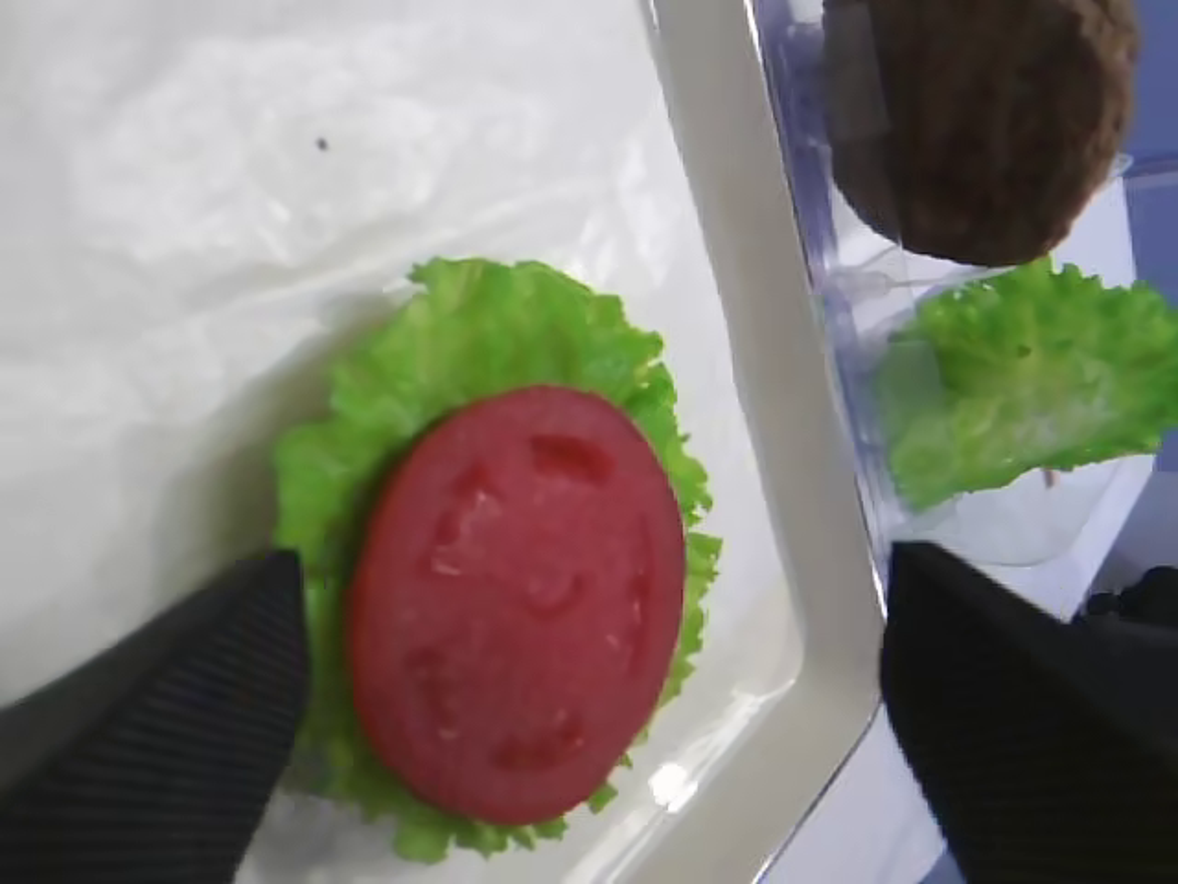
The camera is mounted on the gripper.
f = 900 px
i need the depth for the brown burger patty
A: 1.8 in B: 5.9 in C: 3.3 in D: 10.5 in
D
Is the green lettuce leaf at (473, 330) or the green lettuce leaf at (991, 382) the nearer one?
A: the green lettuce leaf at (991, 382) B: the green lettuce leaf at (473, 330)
B
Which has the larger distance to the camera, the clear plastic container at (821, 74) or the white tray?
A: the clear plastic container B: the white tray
A
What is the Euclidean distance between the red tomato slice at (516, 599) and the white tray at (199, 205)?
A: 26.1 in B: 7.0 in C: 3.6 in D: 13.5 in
C
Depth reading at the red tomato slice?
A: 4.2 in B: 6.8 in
B
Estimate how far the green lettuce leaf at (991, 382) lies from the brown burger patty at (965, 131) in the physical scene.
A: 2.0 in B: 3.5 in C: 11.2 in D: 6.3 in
B
